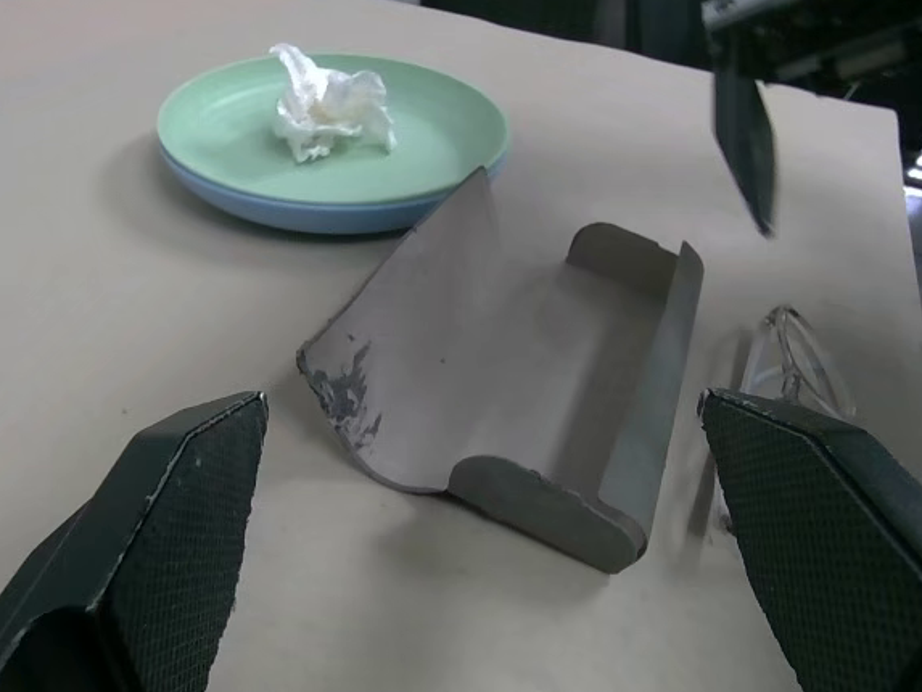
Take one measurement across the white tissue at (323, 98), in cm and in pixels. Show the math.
Actual size ≈ 5.9 cm
Opposite edges: (277, 104), (385, 92)
Size in the image = sqrt((385 - 277)^2 + (104 - 92)^2) = 109 px
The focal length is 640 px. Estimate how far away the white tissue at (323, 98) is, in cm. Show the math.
Depth = focal length * actual size / size in the image = 640 * 5.9 / 109 = 34.6 cm
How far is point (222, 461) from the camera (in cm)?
8.3
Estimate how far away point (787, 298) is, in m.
0.29
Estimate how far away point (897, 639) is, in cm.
6.0
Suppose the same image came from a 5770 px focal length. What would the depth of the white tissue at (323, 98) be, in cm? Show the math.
Depth = focal length * actual size / size in the image = 5770 * 5.9 / 109 = 312.3 cm
